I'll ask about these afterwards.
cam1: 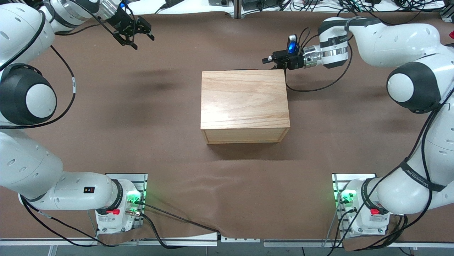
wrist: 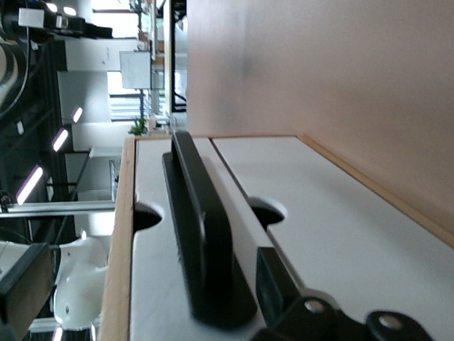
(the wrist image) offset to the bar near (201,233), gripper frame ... right 2.0cm, up 1.2cm and back 0.5cm
